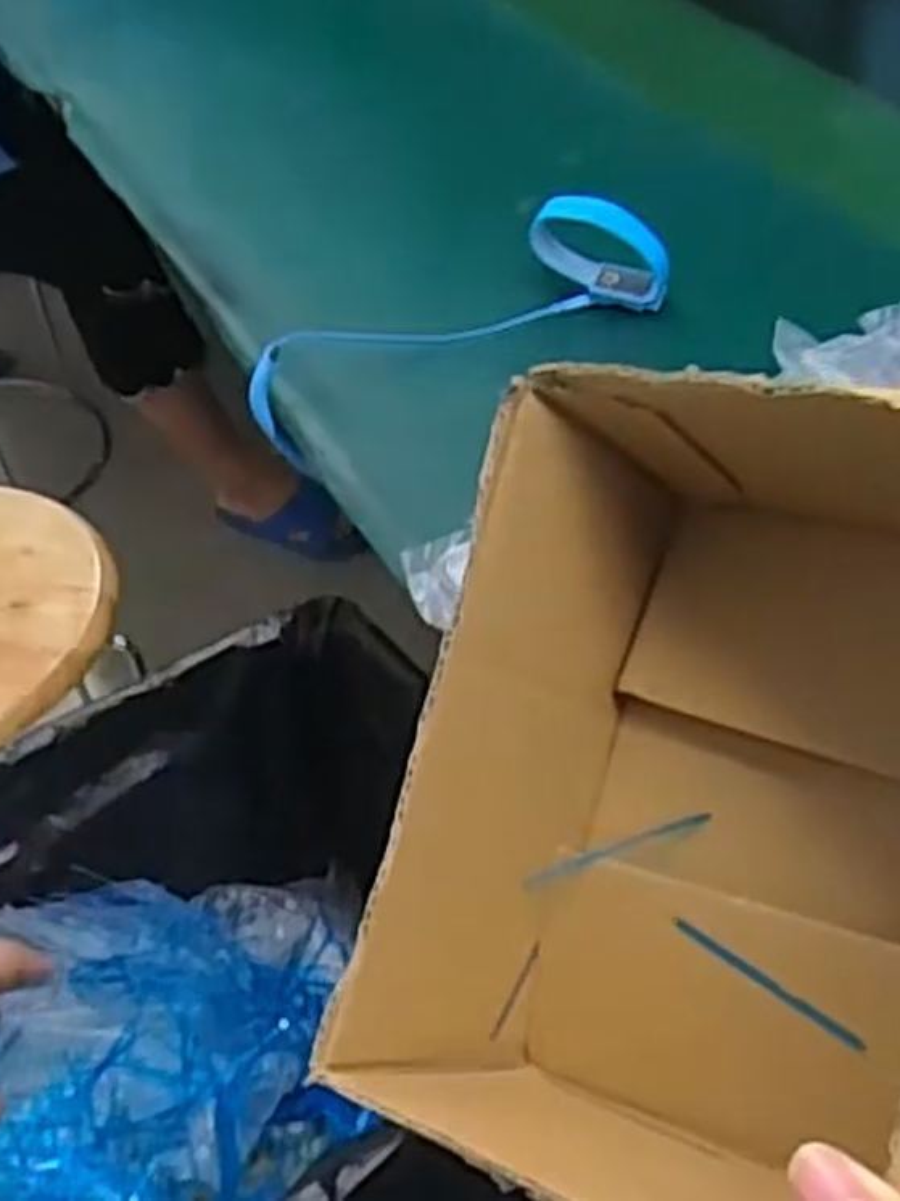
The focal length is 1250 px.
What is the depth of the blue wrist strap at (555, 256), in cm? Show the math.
Endpoints: (254, 420), (653, 232)
True span: about 23.6 cm
Span in pixels = sqrt((653 - 254)^2 + (420 - 232)^2) = 441 px
Distance from the camera = focal length * true span / span in pixels = 1250 * 23.6 / 441 = 66.9 cm
